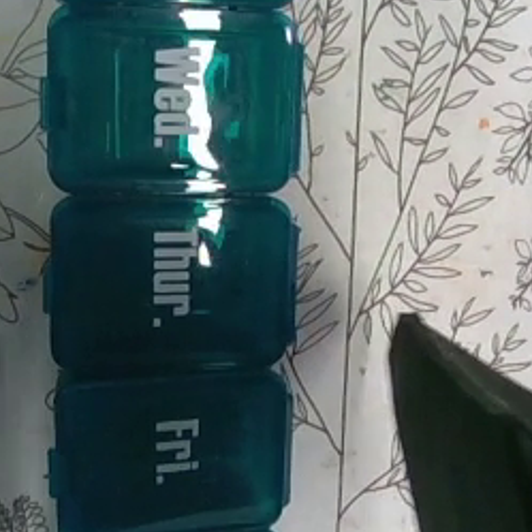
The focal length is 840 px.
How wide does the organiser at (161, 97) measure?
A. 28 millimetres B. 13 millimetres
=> A
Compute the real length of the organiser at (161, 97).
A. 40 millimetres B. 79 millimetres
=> A
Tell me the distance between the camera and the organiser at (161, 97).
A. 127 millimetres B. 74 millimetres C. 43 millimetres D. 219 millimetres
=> A
